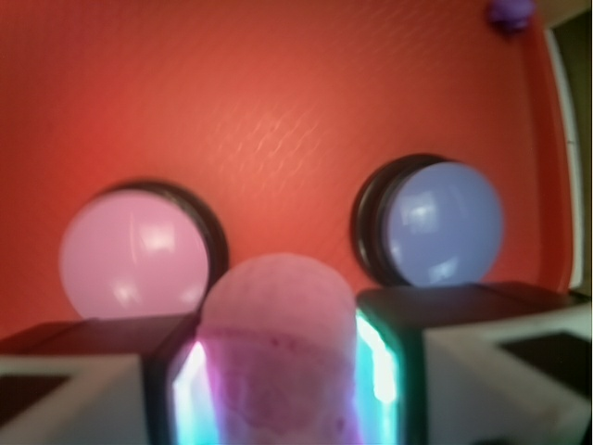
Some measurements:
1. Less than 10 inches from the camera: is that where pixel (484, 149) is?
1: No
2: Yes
2: Yes
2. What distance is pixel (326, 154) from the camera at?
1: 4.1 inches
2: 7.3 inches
2: 7.3 inches
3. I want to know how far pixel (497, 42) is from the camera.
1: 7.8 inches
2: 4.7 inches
1: 7.8 inches
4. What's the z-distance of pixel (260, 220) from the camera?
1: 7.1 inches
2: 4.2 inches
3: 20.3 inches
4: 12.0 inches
1: 7.1 inches
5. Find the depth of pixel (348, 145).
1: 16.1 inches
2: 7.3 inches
2: 7.3 inches
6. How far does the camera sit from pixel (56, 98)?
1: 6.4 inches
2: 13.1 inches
1: 6.4 inches
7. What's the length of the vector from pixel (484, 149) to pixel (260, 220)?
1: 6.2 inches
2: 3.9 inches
1: 6.2 inches
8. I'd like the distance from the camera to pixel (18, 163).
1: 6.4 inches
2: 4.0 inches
1: 6.4 inches
